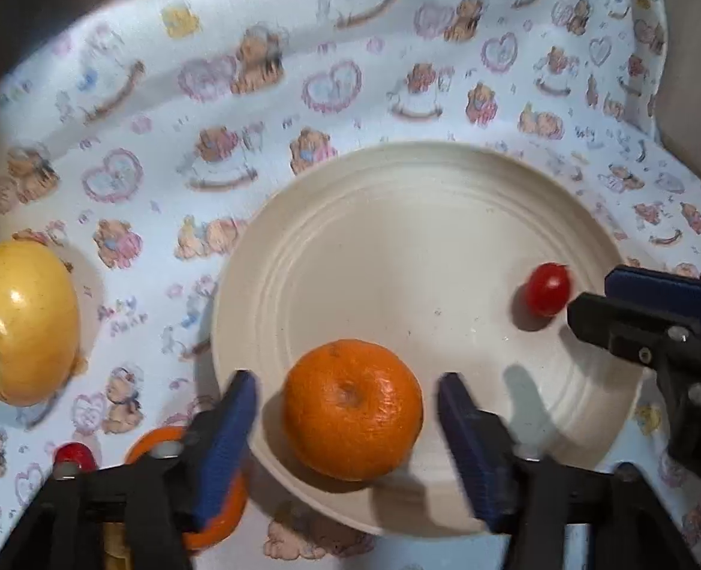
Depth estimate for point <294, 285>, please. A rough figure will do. 18 centimetres.
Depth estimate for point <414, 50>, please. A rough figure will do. 19 centimetres.
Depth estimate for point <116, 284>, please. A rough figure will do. 20 centimetres.
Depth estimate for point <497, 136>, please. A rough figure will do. 24 centimetres.
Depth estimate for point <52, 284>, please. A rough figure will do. 14 centimetres.
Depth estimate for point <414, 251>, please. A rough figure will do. 18 centimetres.
